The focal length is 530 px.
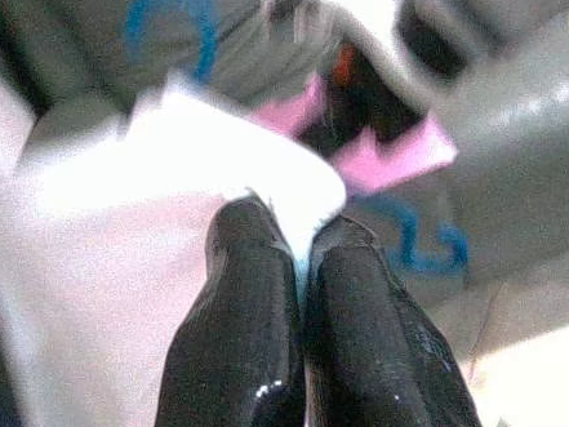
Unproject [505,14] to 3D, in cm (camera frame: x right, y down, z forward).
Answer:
(9.5, -8.6, 22.9)

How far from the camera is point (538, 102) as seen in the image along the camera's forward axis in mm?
736

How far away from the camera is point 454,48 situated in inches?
9.41

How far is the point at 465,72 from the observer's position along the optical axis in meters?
0.244

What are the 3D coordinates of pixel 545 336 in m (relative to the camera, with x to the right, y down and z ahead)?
(0.428, 0.202, 0.896)

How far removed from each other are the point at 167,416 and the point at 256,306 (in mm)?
16

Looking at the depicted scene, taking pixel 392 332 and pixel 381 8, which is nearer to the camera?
pixel 392 332

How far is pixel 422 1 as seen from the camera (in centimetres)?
23.9

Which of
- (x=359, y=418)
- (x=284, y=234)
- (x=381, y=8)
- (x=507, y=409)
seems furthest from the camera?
(x=507, y=409)

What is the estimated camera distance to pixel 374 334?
62 mm

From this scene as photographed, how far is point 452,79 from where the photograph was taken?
9.77 inches

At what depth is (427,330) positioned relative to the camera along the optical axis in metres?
0.066

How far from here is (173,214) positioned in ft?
0.382

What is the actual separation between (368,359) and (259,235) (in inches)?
0.99

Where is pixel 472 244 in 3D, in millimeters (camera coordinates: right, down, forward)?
(296, 48, 847)

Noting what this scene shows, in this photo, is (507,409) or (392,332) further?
(507,409)

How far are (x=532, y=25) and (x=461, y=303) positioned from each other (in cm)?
82.2

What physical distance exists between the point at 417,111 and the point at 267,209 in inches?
7.85

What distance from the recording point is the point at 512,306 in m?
0.946

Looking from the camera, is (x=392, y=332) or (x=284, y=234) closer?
(x=392, y=332)

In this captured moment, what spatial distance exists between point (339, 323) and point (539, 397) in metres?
0.909

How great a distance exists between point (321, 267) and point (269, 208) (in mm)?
21

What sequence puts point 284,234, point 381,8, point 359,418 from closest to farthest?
point 359,418
point 284,234
point 381,8
